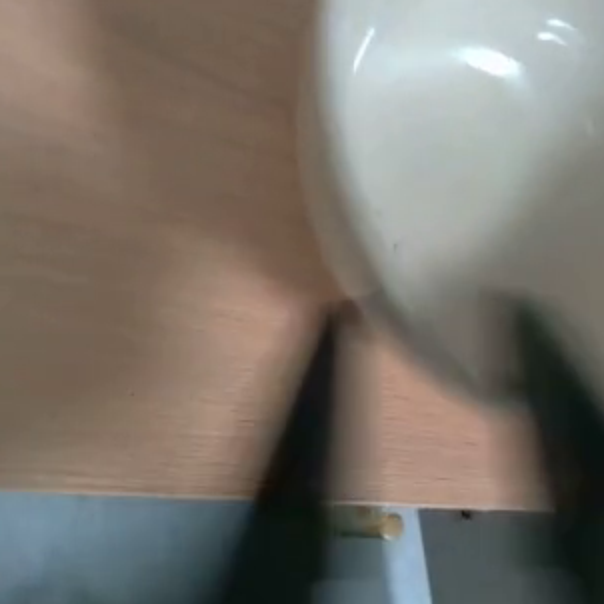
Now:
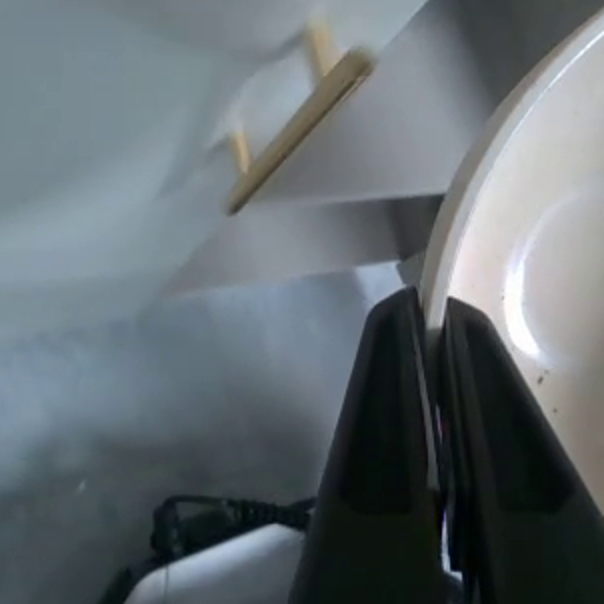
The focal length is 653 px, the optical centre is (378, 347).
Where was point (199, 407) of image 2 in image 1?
[186, 581]
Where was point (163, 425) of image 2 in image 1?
[146, 590]
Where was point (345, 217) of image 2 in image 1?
hidden
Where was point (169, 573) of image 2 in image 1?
out of view
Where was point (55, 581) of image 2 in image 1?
out of view
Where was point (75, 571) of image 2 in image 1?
out of view
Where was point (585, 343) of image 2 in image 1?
out of view
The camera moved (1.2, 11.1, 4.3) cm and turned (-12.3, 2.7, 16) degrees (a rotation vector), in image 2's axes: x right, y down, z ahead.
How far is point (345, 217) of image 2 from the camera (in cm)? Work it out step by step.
Match in image 1: hidden, so can't triangulate
Depth ≈ 86.7 cm
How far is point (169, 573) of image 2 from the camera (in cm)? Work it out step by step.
Match in image 1: out of view, so can't triangulate
Depth ≈ 59.2 cm
